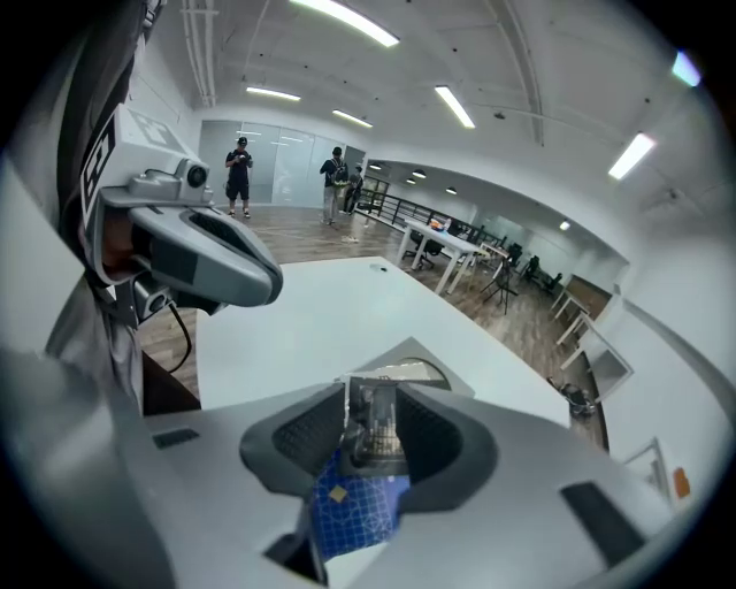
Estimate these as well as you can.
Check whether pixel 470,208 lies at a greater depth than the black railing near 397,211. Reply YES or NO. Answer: NO.
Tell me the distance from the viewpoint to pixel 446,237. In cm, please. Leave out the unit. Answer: 193.9
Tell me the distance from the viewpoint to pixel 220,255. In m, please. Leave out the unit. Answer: 0.072
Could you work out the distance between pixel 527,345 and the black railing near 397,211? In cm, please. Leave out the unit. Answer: 495.4
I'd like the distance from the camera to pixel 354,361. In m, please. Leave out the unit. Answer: 0.264
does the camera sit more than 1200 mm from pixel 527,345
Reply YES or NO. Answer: YES.
